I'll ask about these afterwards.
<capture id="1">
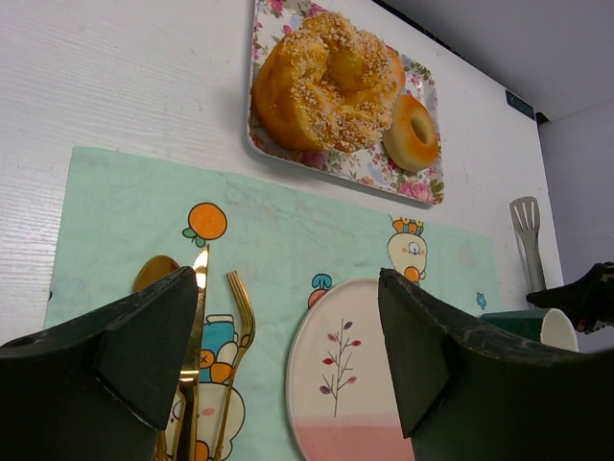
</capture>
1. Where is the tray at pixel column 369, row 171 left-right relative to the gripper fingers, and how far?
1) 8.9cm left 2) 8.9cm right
2
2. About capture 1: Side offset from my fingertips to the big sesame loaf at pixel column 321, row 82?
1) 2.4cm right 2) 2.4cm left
1
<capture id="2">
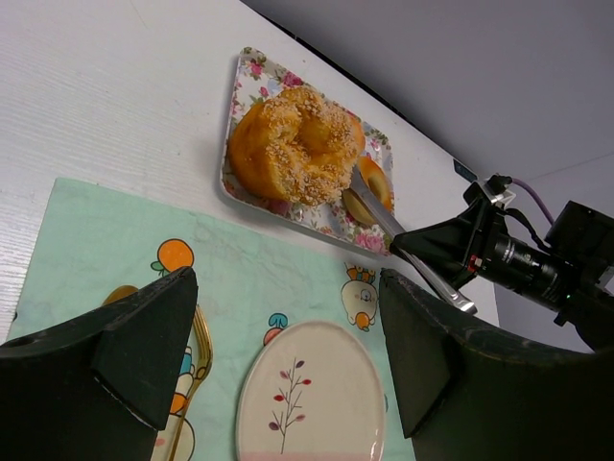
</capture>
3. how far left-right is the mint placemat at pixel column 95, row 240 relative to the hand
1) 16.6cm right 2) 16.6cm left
2
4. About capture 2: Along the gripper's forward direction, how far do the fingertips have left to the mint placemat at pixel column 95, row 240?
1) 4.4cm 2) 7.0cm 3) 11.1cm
3
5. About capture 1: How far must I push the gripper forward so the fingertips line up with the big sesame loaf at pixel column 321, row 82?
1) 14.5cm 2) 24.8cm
2
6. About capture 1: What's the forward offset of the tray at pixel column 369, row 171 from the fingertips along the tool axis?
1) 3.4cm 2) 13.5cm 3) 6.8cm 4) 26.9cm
4
